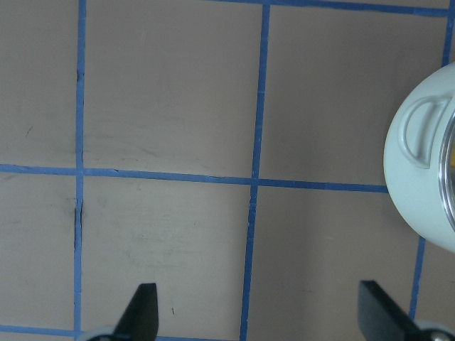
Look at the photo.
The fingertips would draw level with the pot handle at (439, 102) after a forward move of 0.186 meters.
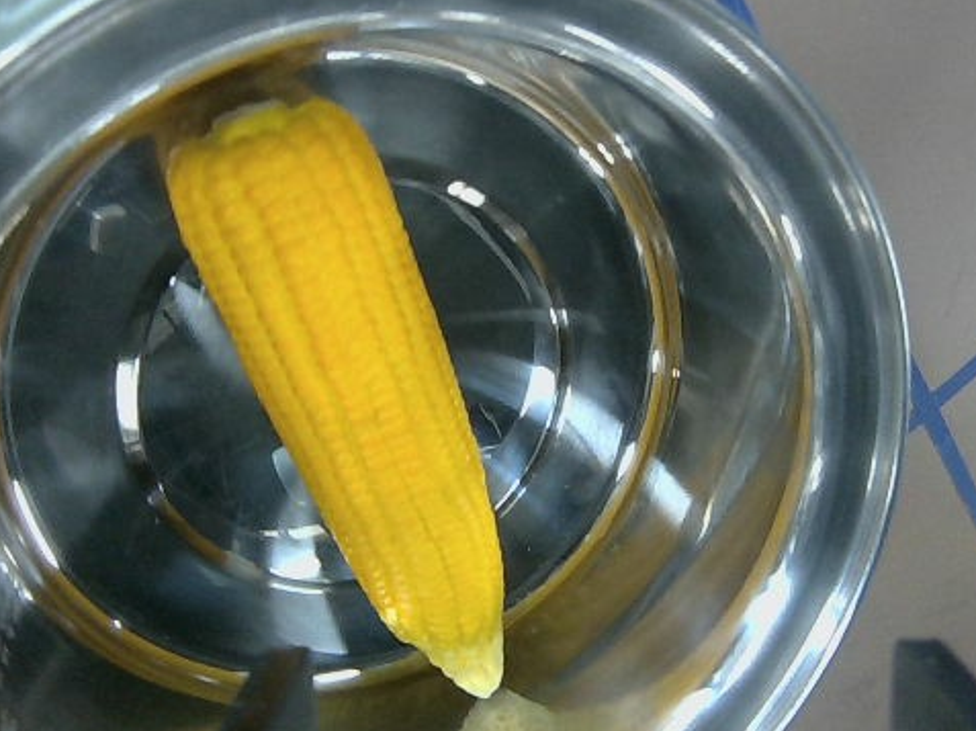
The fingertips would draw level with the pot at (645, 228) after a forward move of 0.133 meters.
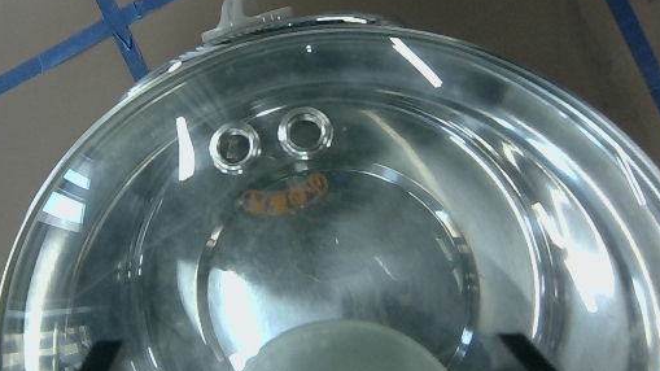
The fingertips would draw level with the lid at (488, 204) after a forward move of 0.065 meters.
